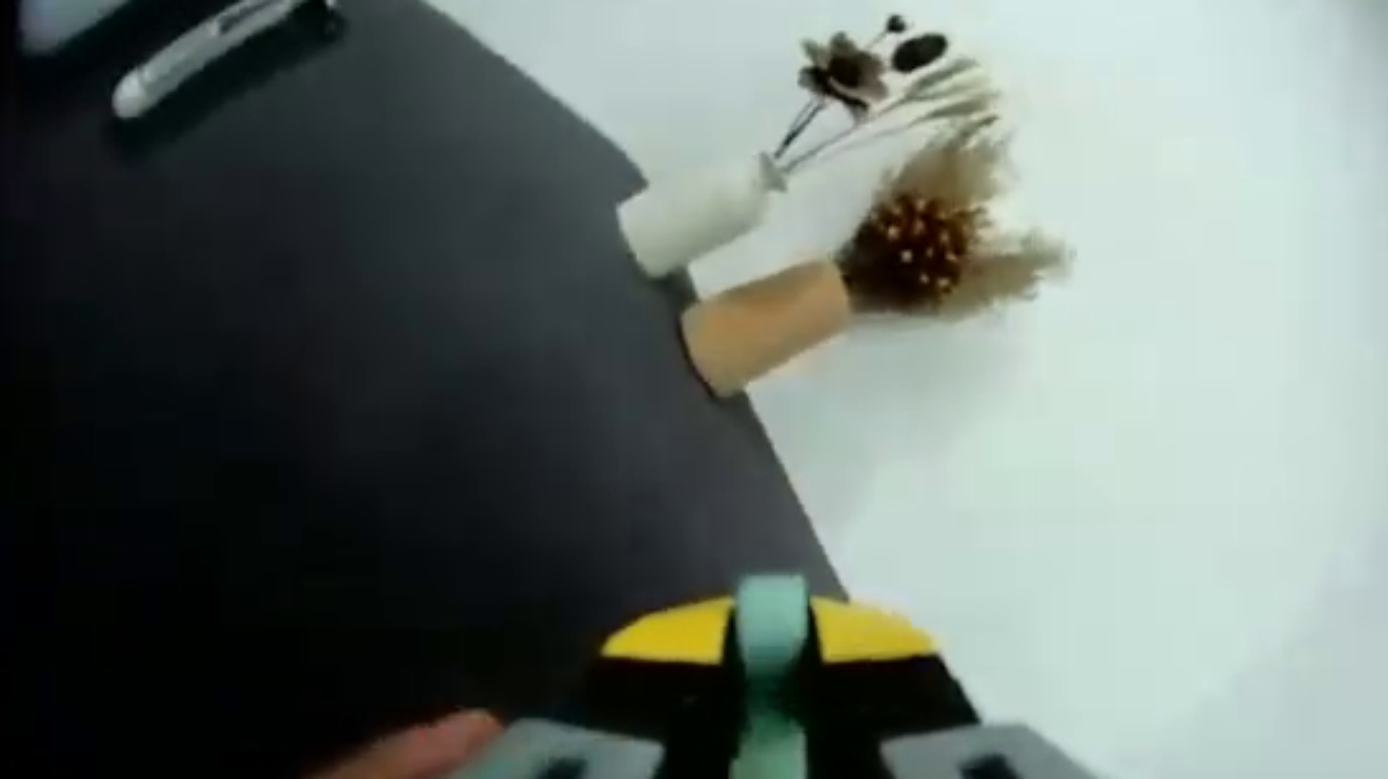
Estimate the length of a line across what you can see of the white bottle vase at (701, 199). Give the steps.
Real size ≈ 6.3 cm
Edges: (688, 175), (724, 243)
Apparent size = √((724 − 688)² + (243 − 175)²) = 77 px
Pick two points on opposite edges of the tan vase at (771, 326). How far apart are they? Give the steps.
Real size ≈ 7.2 cm
Edges: (749, 283), (788, 360)
Apparent size = √((788 − 749)² + (360 − 283)²) = 86 px
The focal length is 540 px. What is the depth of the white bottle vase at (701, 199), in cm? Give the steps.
Distance from the camera = focal length × real size / apparent size = 540 × 6.3 / 77 = 44.2 cm
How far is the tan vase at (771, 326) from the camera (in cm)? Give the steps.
Distance from the camera = focal length × real size / apparent size = 540 × 7.2 / 86 = 45.2 cm
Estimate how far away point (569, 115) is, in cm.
39.7
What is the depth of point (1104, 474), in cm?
54.5
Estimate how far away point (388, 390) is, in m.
0.12
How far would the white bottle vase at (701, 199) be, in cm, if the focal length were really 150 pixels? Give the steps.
Distance from the camera = focal length × real size / apparent size = 150 × 6.3 / 77 = 12.3 cm
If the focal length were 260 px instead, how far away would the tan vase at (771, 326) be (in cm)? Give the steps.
Distance from the camera = focal length × real size / apparent size = 260 × 7.2 / 86 = 21.8 cm
